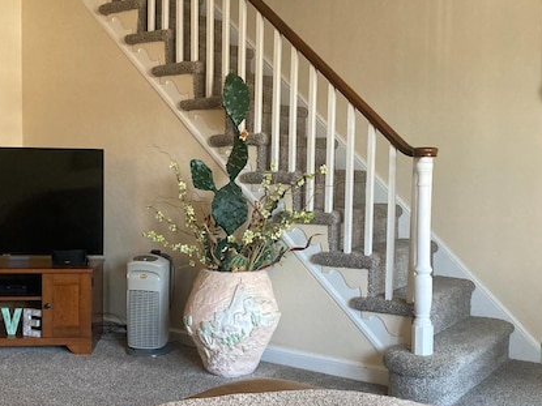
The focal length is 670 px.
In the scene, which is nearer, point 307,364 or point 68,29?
point 307,364

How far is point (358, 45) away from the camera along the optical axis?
432 centimetres

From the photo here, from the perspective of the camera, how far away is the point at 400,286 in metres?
3.65

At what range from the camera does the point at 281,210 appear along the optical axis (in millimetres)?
3689

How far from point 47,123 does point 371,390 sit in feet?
9.57

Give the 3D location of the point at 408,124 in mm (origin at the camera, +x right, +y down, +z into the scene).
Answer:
(845, -482, 4144)

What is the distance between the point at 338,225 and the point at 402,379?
0.91 m

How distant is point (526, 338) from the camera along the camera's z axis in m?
3.77

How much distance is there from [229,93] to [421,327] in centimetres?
150

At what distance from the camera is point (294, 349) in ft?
12.1

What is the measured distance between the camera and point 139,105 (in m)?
4.29

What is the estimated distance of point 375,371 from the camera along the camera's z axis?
3374 mm

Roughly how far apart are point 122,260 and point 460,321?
7.13 feet

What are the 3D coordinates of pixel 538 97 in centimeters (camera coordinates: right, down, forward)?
(148, -58, 370)

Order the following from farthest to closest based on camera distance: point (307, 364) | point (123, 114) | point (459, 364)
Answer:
point (123, 114) > point (307, 364) > point (459, 364)

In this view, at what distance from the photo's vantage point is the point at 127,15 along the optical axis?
4340 millimetres

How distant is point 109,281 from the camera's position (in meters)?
4.51

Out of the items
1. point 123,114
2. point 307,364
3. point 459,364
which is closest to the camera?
point 459,364

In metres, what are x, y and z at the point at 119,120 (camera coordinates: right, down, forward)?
(-0.98, -0.53, 4.39)

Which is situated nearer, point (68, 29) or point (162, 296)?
point (162, 296)

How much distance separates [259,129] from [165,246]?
920mm

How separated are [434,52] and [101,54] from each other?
213 centimetres

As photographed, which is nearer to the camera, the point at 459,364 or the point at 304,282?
the point at 459,364
